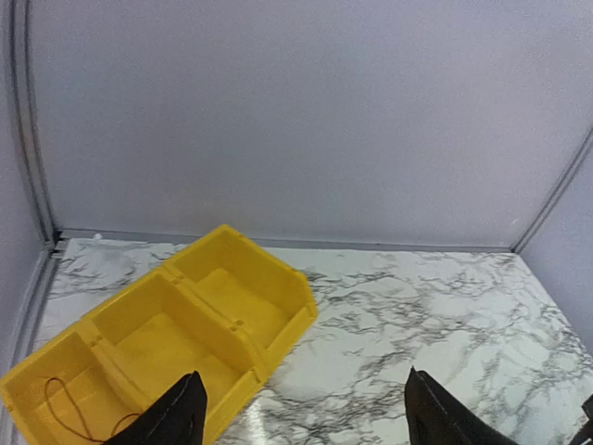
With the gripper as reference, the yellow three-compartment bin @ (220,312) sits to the left.
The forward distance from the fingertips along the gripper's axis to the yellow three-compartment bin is 19.2 centimetres.
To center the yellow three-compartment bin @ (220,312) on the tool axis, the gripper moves 8.9 centimetres left and 13.0 centimetres down.
